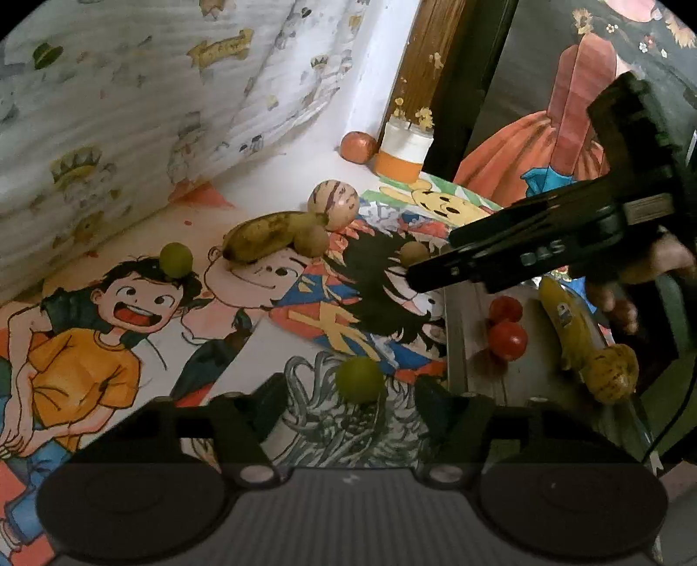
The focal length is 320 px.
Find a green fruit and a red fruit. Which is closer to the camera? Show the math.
Green fruit: at (359, 382), depth ≈ 16.8 cm
Red fruit: at (506, 337), depth ≈ 22.2 cm
Comparison: 16.8 < 22.2
Closer: green fruit
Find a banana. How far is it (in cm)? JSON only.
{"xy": [252, 240], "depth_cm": 23.0}
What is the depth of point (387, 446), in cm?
15.6
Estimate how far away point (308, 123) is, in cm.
44.1
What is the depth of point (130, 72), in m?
0.122
